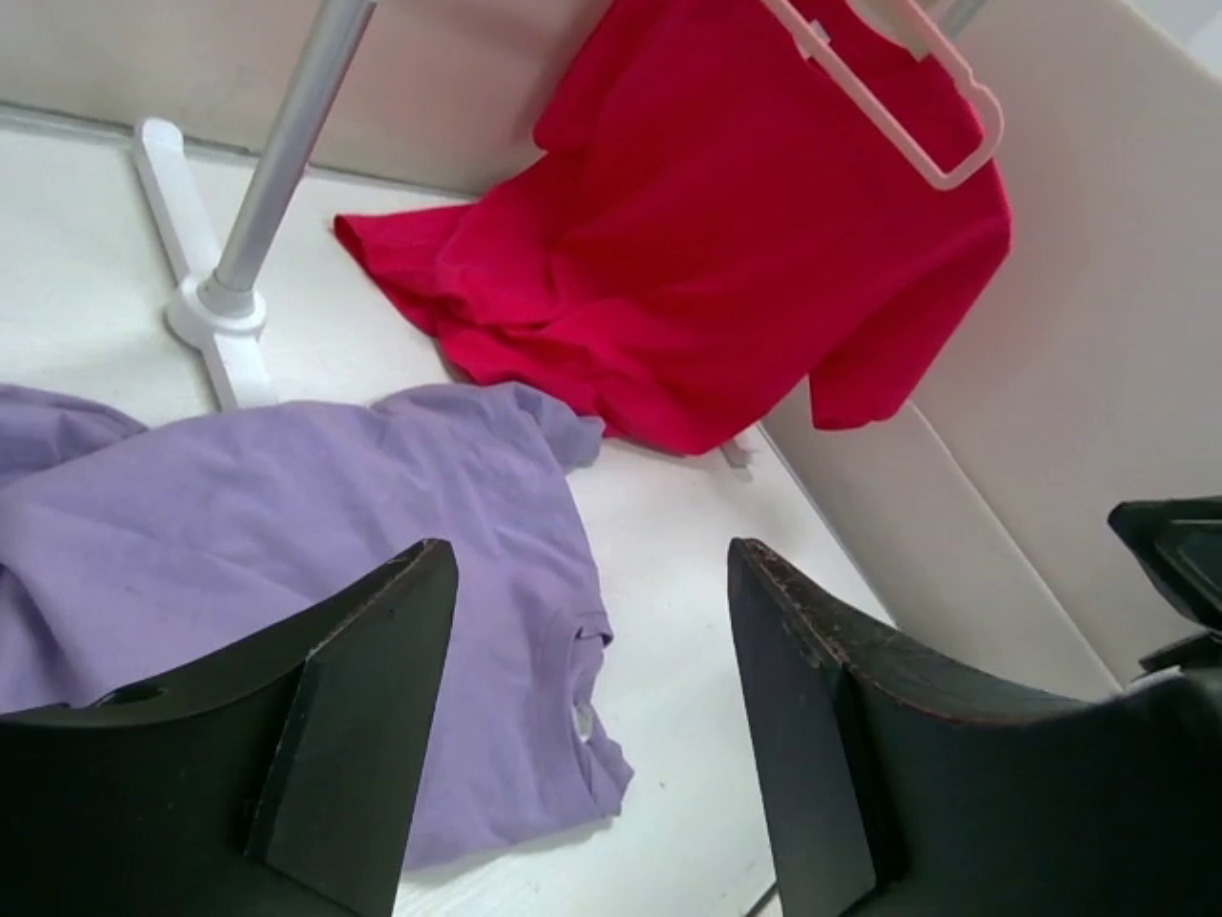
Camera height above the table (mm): 422
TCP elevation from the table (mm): 319
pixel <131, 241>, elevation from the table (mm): 0
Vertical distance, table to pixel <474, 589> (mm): 18
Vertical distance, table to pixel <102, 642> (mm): 67
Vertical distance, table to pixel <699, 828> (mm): 0
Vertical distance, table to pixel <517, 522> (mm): 16
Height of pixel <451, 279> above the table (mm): 40
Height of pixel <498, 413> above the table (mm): 41
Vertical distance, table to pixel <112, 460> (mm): 73
